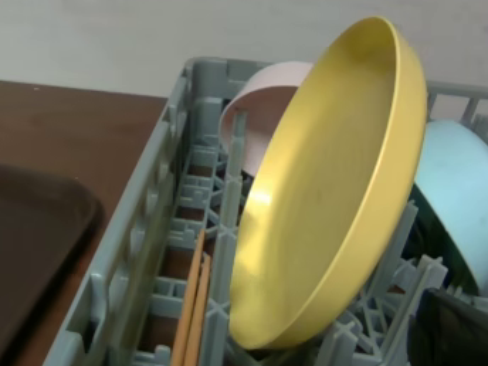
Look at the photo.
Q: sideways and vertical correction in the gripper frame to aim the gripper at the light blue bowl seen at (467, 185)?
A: 16.9 cm right, 5.1 cm down
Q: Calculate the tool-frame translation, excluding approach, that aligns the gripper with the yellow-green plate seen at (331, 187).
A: 9.0 cm right, 5.4 cm down
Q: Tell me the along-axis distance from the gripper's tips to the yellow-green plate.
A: 17.0 cm
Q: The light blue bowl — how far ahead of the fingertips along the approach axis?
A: 16.8 cm
